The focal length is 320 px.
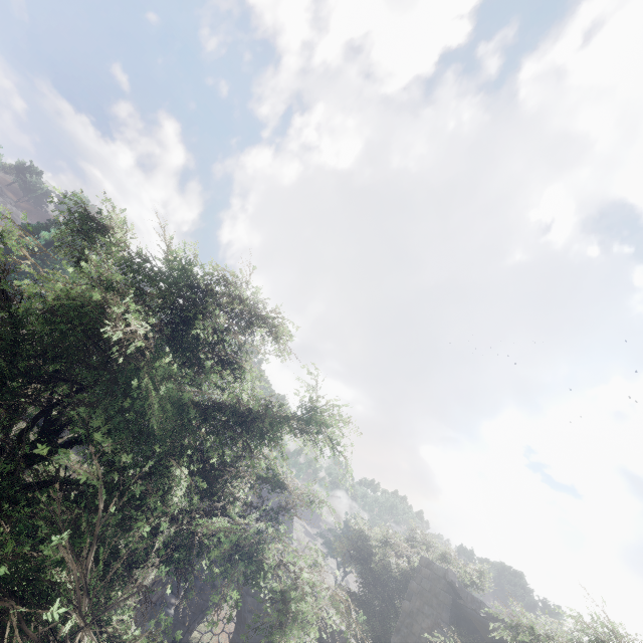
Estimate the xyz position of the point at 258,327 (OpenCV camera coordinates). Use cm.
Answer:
(-106, 9, 541)

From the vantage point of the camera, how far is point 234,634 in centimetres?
1180

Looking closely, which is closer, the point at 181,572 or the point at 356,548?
the point at 181,572

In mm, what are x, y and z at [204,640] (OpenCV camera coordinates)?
(-5353, 14588, 14703)

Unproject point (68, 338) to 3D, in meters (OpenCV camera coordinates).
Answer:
(-2.50, 0.16, 3.18)

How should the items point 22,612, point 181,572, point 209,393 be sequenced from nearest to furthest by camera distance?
point 22,612
point 209,393
point 181,572

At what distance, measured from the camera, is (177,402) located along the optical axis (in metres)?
3.87

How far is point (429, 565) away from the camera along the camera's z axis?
15625 mm

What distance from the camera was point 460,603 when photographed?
13.4 meters

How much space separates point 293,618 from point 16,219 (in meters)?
104

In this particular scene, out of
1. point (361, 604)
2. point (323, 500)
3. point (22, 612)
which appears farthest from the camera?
point (361, 604)

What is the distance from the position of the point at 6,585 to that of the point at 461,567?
21589 millimetres

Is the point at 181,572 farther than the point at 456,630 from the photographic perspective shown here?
No

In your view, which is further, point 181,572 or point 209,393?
point 181,572

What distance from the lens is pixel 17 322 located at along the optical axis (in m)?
4.51

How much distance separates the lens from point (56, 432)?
16.4 feet

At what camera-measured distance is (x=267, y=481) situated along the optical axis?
6.22 meters

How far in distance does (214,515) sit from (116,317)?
382 centimetres

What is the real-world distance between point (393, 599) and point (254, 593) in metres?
11.8

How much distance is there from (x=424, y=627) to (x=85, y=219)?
19133mm

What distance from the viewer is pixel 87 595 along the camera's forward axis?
2.14 meters

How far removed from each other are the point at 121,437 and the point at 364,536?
21903 millimetres

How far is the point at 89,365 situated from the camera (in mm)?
3992
